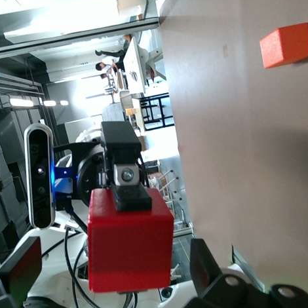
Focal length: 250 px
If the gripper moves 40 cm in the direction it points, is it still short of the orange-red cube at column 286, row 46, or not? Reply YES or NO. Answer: NO
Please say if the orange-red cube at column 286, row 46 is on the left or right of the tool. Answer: right
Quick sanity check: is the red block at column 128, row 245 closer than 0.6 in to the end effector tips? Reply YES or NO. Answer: NO
